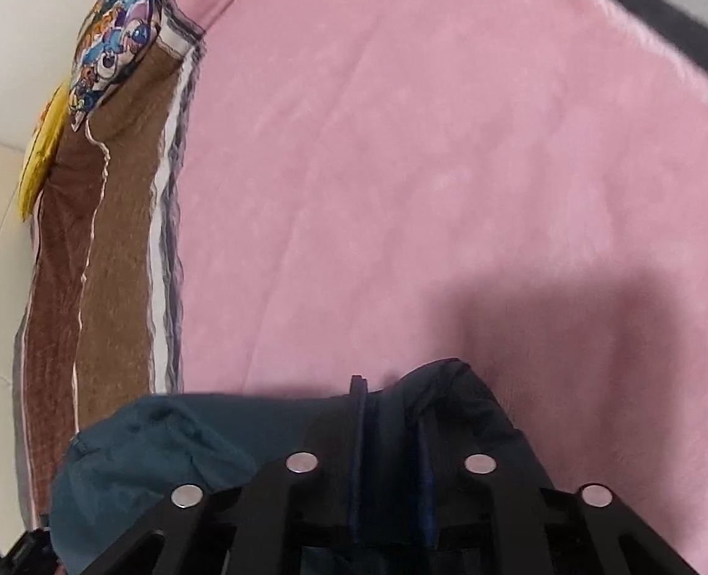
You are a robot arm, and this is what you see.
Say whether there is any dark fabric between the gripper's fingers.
Yes, there is dark fabric between the gripper's fingers.
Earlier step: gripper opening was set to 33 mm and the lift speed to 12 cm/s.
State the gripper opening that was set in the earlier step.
The gripper opening was set to 33 mm.
If you measured from the camera, would point (141, 126) or point (489, 307) be closer?
point (489, 307)
Does point (254, 44) lie beyond 20 cm of the camera? (yes/no)
yes
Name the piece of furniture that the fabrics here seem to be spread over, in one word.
Bed
Looking at this photo, is the pink blanket at (485, 172) farther from the camera than the patterned cushion at (121, 37)? (yes/no)
no
Is point (615, 466) or point (321, 89) the nearer one?
point (615, 466)
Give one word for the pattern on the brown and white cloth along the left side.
Striped
